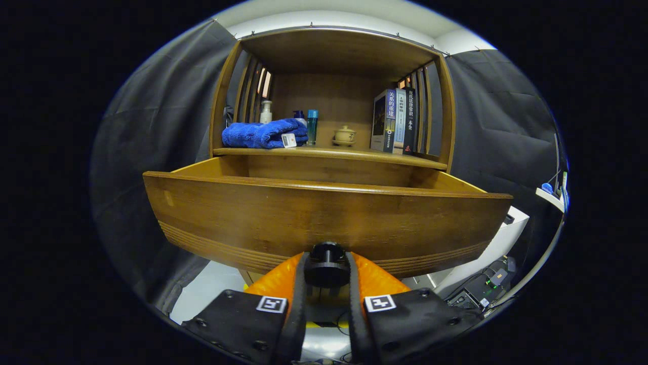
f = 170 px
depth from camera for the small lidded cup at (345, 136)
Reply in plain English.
From the viewpoint of this photo, the small lidded cup at (345, 136) is 54.2 centimetres away.
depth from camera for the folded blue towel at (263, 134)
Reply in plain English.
From the viewpoint of this photo, the folded blue towel at (263, 134) is 27.5 centimetres away.
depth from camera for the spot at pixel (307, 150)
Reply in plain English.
From the viewpoint of this photo, the spot at pixel (307, 150) is 31.0 centimetres away.
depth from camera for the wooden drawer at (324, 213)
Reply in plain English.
From the viewpoint of this photo, the wooden drawer at (324, 213) is 14.2 centimetres away.
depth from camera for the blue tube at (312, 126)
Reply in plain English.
From the viewpoint of this photo, the blue tube at (312, 126) is 54.4 centimetres away.
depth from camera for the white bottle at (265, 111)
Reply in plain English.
From the viewpoint of this photo, the white bottle at (265, 111) is 49.9 centimetres away.
